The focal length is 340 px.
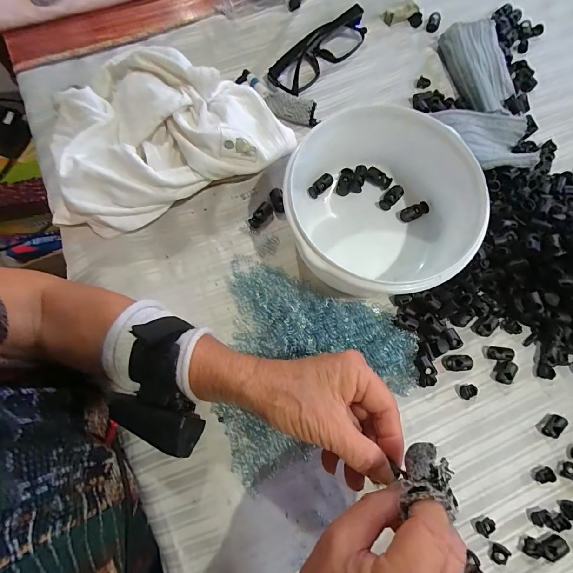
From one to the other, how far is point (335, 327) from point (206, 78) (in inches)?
10.37

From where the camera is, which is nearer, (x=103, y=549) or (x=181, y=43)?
(x=103, y=549)

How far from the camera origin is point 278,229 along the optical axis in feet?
1.134

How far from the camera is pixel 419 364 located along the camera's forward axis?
0.297m

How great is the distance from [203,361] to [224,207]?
0.580 feet

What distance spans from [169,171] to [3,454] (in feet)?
0.805

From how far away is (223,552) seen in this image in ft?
0.849

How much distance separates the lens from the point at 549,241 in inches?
11.83

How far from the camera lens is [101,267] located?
0.317m

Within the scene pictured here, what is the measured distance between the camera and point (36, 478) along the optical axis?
9.12 inches

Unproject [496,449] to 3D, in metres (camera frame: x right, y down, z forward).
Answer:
(0.184, 0.144, 0.292)

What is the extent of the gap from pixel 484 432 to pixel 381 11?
1.582 feet

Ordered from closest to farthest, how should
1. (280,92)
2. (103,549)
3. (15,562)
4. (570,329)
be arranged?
1. (15,562)
2. (103,549)
3. (570,329)
4. (280,92)

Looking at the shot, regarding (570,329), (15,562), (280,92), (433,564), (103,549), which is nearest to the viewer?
(433,564)

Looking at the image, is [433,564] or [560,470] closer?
[433,564]

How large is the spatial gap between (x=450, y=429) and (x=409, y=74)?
1.276 ft

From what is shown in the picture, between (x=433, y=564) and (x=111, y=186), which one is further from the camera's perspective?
(x=111, y=186)

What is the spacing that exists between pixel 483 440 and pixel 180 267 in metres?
0.317

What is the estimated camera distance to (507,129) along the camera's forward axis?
1.154 feet

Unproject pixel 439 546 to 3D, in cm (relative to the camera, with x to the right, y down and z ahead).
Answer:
(7.6, 12.9, 16.3)

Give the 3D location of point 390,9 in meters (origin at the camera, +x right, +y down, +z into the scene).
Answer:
(0.126, -0.333, 0.422)

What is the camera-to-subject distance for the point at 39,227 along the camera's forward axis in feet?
2.306

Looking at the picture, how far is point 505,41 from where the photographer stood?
16.13 inches
